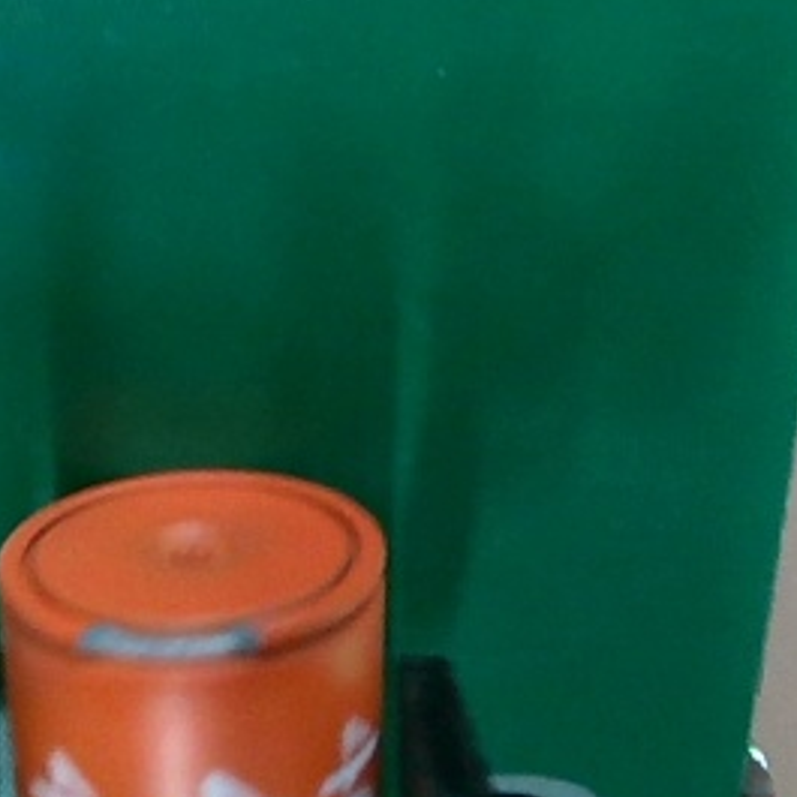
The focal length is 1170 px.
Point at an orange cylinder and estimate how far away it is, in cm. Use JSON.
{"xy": [190, 750], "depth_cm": 11.7}
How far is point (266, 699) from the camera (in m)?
0.12
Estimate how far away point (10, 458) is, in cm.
15.2
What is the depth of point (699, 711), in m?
0.17
